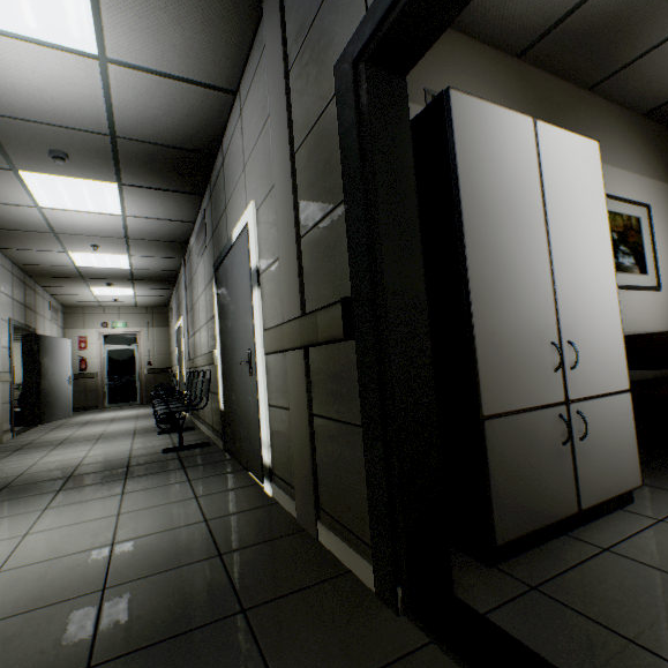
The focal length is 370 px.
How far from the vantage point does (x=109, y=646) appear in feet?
4.14

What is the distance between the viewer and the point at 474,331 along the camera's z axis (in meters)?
1.60

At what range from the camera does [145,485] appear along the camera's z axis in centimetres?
313

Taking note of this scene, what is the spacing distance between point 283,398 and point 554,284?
66.6 inches

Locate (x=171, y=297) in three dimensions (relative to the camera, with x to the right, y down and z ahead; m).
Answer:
(-5.02, -1.13, 11.35)

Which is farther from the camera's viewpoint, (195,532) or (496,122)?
(195,532)

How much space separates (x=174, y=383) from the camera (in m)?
10.3

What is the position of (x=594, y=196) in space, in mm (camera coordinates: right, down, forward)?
(1505, -791, 2150)

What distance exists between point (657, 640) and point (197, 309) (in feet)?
19.8

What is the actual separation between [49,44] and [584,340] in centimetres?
398

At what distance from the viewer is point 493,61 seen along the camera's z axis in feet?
9.61

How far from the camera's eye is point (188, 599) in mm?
1498

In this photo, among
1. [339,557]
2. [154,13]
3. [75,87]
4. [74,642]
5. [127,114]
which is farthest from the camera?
[127,114]

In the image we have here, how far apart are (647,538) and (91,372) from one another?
13599mm

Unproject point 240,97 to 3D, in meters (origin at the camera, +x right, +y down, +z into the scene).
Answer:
(-0.79, -2.00, 3.14)

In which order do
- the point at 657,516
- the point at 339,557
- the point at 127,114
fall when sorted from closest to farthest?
1. the point at 339,557
2. the point at 657,516
3. the point at 127,114

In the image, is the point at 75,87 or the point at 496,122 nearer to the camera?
the point at 496,122

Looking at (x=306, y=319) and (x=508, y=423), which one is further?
(x=306, y=319)

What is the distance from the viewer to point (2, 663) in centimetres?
122

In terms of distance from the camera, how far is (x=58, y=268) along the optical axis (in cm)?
763

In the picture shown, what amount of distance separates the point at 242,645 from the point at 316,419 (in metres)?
0.96

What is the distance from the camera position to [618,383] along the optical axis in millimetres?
2070

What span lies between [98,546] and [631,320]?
4.55 m
